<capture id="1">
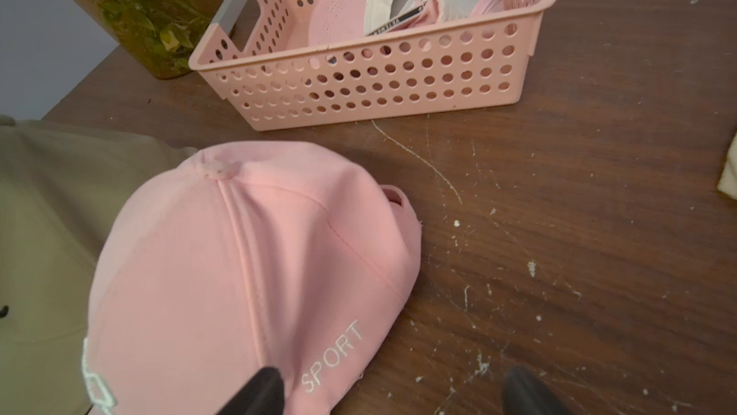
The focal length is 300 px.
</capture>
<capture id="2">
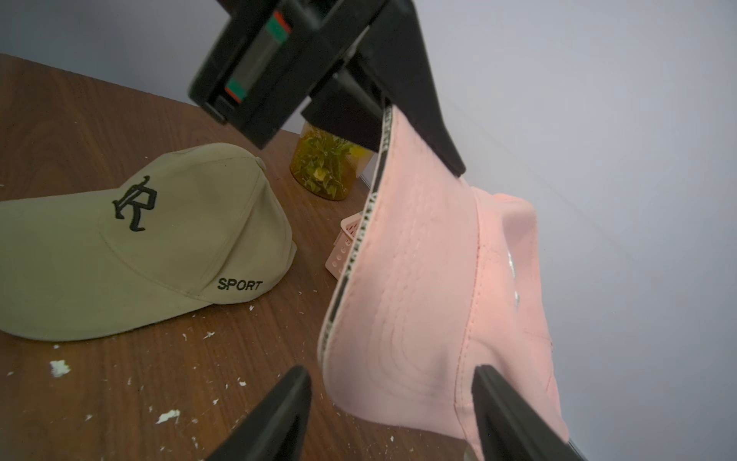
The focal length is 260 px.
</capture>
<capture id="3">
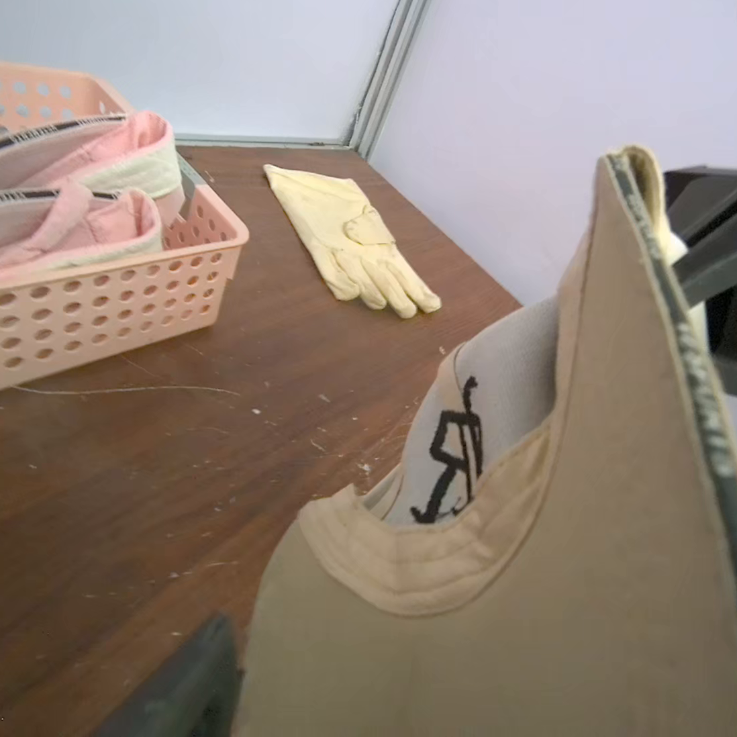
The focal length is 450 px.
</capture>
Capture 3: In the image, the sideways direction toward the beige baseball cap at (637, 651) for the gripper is right.
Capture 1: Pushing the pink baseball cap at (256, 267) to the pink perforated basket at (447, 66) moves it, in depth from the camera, farther
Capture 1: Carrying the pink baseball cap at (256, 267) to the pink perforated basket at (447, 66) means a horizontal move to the right in the frame.
